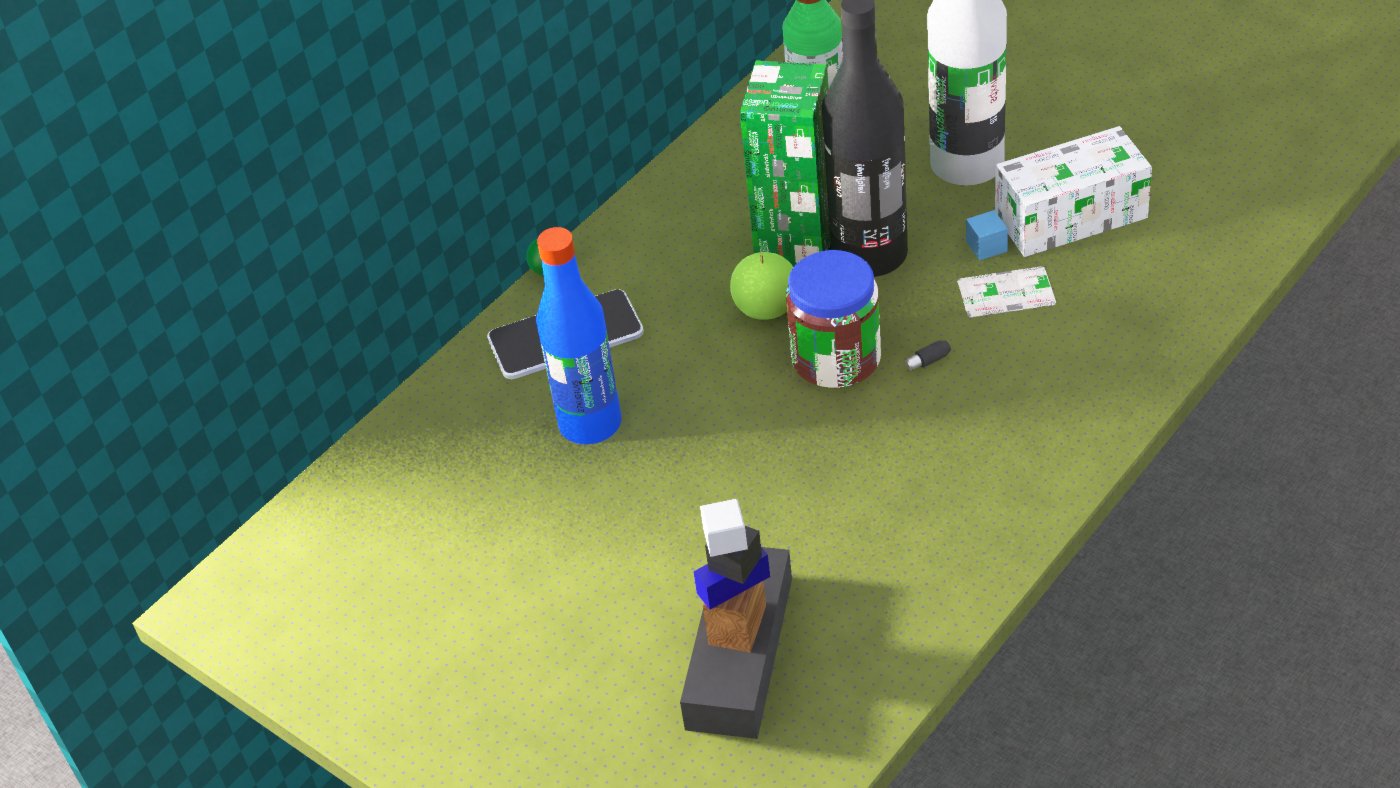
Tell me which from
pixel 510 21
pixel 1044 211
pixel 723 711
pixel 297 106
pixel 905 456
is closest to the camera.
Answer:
pixel 723 711

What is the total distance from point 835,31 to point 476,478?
1.976 feet

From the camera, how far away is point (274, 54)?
2.13 meters

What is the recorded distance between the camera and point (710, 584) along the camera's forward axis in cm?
167.8

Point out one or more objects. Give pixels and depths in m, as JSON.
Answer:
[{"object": "box", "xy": [786, 158], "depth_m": 1.988}, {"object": "card", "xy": [1006, 291], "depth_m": 2.044}]

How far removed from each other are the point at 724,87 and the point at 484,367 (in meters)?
0.92

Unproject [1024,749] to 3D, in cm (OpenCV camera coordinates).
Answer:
(42.8, 46.9, 279.3)

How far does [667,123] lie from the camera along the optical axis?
2.76 meters

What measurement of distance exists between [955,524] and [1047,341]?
23.9 cm

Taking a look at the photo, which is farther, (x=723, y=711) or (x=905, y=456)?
(x=905, y=456)

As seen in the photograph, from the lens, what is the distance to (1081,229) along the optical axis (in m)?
2.08

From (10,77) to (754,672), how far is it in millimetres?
846

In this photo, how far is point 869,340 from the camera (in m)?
1.95

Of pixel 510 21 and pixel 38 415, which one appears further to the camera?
pixel 510 21

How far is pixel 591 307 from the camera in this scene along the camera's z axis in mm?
1860

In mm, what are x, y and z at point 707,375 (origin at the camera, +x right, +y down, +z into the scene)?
(7, -18, 2006)

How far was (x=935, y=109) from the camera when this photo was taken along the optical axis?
2.11 metres

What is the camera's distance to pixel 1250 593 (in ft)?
9.62
